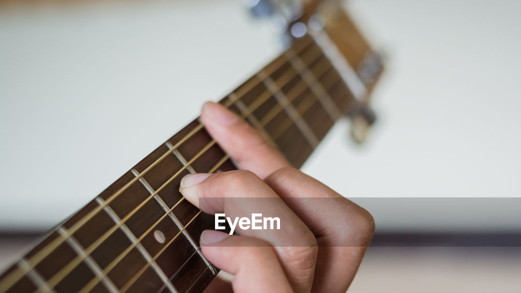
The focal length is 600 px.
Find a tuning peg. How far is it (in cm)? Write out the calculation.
Position in the image: (362, 123)
Edge pixels: (357, 143), (366, 104)
Apparent size = sqrt((366 - 357)^2 + (143 - 104)^2) = 40 px
True size ≈ 2.1 cm
Depth = focal length * true size / apparent size = 600 * 2.1 / 40 = 31.5 cm
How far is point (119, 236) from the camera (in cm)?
16.0
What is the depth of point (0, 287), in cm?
13.6
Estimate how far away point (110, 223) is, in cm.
16.0
